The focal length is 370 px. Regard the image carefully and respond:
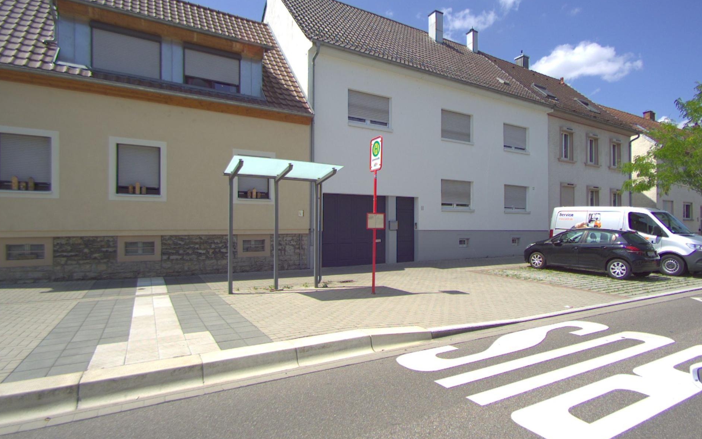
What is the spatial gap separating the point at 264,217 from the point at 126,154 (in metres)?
4.07

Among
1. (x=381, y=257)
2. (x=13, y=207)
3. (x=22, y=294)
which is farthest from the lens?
(x=381, y=257)

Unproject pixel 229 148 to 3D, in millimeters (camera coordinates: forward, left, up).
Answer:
(11049, 3671, 2045)

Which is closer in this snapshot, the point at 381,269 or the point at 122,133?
the point at 122,133

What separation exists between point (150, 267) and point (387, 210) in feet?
26.8

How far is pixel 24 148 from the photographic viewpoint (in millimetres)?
8920

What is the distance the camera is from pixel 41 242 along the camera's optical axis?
8.96 m

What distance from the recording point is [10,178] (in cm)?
879

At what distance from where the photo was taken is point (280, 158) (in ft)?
38.8

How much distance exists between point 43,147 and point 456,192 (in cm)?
1413

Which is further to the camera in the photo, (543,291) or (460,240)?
(460,240)

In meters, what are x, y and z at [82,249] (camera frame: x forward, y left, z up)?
(9.33, 6.82, -0.73)

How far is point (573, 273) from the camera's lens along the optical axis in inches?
472

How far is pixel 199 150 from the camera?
10660mm

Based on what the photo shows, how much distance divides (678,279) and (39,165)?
1788cm

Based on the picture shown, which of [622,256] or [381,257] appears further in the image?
[381,257]

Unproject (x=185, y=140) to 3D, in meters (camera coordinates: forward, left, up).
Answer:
(10.47, 4.72, 2.16)

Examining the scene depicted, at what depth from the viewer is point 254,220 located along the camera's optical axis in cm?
1143

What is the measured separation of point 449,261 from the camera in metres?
15.0

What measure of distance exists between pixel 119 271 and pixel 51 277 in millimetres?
1395

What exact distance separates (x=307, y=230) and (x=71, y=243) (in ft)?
20.9

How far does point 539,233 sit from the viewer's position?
18837mm

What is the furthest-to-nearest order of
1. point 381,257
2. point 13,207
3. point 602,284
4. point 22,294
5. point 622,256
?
point 381,257
point 622,256
point 602,284
point 13,207
point 22,294
